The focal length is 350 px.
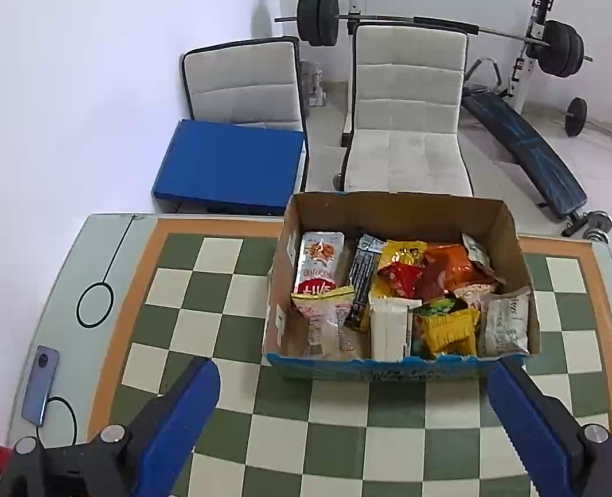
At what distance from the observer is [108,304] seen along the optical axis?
55.4 cm

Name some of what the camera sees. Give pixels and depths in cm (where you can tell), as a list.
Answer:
- blue cushion (232, 168): 103.0 cm
- blue phone (41, 383)
- white carton (388, 335): 41.7 cm
- yellow packet (449, 332): 37.9 cm
- red-and-white pouch (318, 263): 51.9 cm
- checkered table (349, 455): 37.9 cm

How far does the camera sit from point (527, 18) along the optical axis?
1342mm

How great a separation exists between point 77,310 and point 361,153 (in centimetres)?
97.8

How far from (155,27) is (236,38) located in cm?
58.8

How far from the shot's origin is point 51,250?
58.1 centimetres

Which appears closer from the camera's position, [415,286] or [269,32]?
[415,286]

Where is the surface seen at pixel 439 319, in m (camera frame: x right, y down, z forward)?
(0.161, 0.086, 0.402)

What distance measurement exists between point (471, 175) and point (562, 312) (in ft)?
4.326

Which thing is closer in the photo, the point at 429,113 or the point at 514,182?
the point at 429,113

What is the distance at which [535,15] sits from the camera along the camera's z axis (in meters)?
1.180

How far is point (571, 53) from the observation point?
1.120 m

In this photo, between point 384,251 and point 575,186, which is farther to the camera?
point 575,186

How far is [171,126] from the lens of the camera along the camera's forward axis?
98.0cm

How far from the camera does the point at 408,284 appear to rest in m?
0.453

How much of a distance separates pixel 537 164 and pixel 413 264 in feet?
4.550

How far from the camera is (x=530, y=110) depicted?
1.880 meters

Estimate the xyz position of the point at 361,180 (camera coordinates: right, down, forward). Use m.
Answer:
(0.172, -0.214, 1.088)
